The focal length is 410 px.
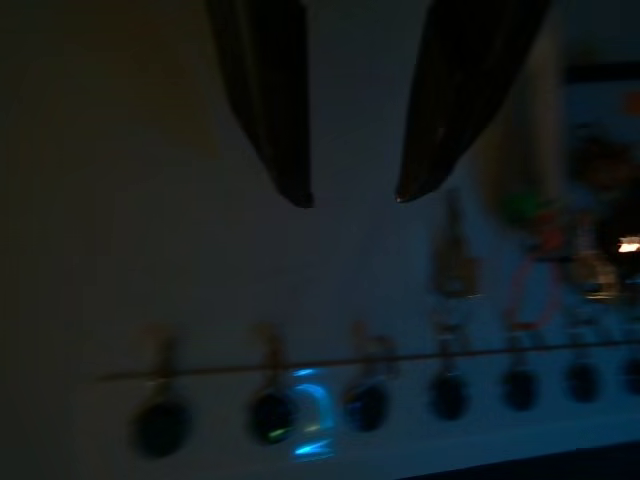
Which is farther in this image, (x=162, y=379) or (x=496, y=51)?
(x=162, y=379)

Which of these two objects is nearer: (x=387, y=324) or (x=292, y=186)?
(x=292, y=186)

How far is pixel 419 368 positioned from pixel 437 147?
123 millimetres

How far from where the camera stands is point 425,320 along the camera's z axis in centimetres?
17.7

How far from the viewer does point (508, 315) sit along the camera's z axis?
18.2 centimetres

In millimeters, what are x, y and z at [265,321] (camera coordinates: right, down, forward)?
(-22, 35, 163)

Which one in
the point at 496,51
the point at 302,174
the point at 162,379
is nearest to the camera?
the point at 496,51

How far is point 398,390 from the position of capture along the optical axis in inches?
6.86

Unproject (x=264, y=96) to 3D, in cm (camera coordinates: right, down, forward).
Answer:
(-1.0, -2.4, 7.0)

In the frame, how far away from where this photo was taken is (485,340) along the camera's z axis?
181 millimetres

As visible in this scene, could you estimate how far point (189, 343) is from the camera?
160 mm

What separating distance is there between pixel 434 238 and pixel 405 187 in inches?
3.15

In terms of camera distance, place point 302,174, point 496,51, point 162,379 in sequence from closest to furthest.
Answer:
point 496,51 → point 302,174 → point 162,379

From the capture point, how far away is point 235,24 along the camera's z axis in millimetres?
63

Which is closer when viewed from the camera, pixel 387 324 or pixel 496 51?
pixel 496 51

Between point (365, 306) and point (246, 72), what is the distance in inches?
4.88

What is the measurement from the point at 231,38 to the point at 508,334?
172 millimetres

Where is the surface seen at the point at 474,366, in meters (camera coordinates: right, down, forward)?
(0.069, 0.058, 0.180)

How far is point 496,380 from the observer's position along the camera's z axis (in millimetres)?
182

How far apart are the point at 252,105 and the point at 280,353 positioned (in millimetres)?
118

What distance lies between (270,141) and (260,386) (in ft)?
0.389

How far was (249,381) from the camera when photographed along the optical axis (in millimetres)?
163

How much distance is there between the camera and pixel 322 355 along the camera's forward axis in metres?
0.169
